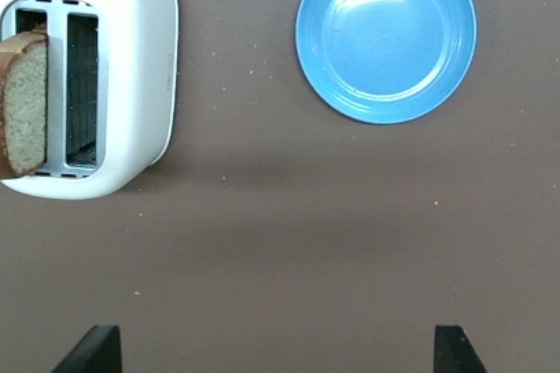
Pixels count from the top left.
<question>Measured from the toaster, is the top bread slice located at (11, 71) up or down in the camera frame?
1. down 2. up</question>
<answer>1</answer>
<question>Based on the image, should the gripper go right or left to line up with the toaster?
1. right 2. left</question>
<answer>2</answer>
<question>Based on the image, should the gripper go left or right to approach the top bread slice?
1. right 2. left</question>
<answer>2</answer>
